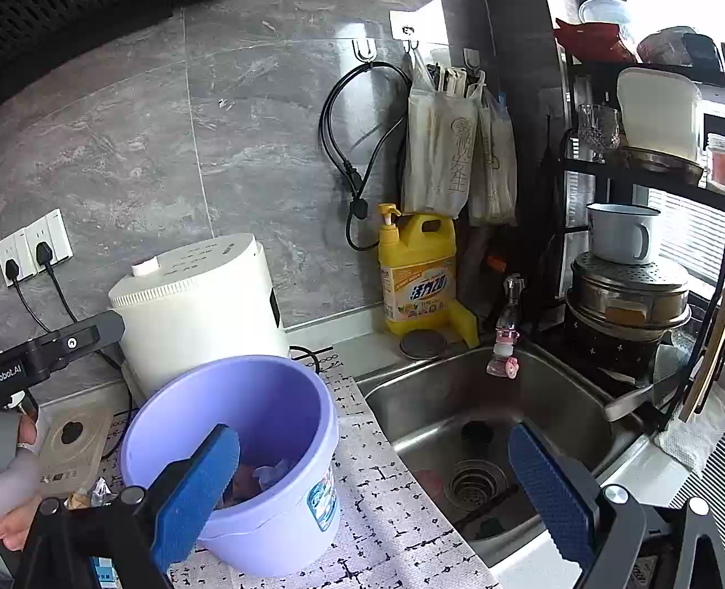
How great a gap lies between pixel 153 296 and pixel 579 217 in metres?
0.68

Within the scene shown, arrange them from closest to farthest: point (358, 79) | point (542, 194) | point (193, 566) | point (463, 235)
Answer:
point (193, 566) < point (358, 79) < point (542, 194) < point (463, 235)

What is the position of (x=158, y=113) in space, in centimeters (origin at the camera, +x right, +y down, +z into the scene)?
(-31.8, -29.0, 41.2)

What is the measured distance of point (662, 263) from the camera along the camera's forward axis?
1.257ft

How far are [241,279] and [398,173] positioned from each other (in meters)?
0.37

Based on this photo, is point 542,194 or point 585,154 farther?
point 542,194

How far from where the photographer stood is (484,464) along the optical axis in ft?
1.71

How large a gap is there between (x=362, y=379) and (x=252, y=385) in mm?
240

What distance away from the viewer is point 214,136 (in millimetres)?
463

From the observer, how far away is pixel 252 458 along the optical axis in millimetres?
355

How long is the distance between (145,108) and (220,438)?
54.6 cm

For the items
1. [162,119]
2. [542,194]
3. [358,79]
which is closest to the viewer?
[162,119]

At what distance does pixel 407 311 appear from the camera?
610mm

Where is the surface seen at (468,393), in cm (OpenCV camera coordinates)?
(19.9, 18.2, 59.9)

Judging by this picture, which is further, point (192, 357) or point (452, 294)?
point (452, 294)

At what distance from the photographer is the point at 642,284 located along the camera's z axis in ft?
1.19

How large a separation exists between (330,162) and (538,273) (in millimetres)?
403

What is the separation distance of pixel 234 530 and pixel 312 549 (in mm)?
122

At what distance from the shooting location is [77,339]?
0.450 feet

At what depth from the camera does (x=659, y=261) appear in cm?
38.8

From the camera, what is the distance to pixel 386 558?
0.852 ft

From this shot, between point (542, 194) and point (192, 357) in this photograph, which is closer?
point (192, 357)

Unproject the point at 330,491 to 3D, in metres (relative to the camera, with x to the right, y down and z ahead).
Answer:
(-0.029, 0.171, 0.263)
